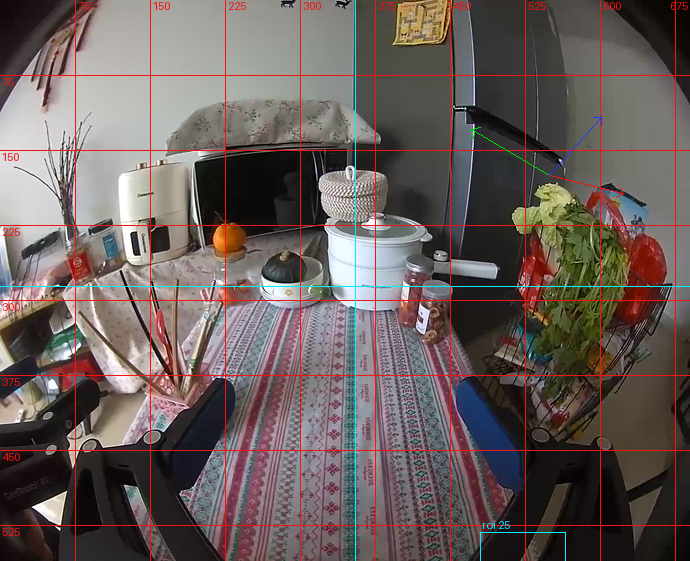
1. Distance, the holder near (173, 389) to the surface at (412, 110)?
917 mm
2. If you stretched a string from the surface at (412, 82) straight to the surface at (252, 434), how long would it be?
975 mm
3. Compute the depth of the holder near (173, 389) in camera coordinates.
322 mm
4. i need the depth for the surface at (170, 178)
567 mm
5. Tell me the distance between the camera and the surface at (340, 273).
589 mm
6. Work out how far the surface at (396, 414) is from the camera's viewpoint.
379 mm
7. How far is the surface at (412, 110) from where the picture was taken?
644 mm
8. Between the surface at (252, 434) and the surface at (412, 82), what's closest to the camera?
The surface at (252, 434)
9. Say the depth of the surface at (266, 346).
507 mm
